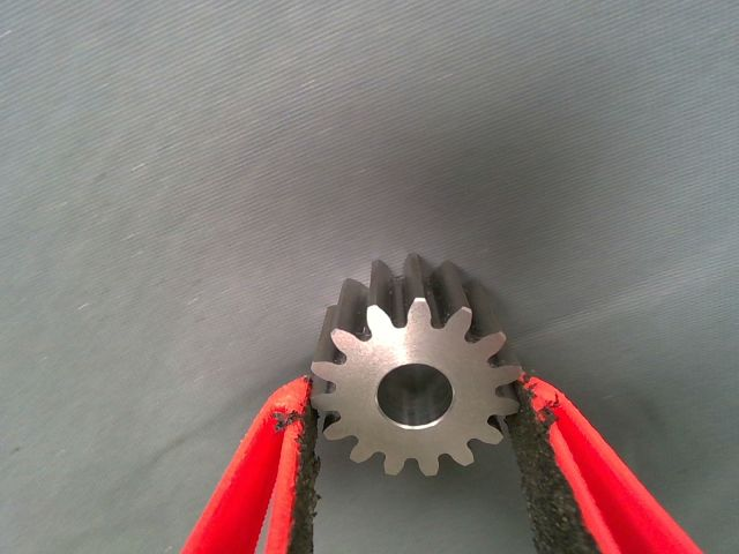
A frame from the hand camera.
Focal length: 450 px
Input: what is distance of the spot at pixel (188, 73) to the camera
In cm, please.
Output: about 8.7 cm
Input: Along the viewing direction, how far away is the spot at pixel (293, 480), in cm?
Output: about 6.9 cm
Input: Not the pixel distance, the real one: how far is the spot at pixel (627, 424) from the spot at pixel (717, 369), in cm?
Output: about 2.5 cm
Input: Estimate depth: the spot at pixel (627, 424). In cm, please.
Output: about 11.5 cm
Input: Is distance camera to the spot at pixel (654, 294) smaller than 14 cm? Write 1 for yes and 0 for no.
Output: 1
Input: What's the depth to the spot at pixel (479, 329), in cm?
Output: about 8.1 cm
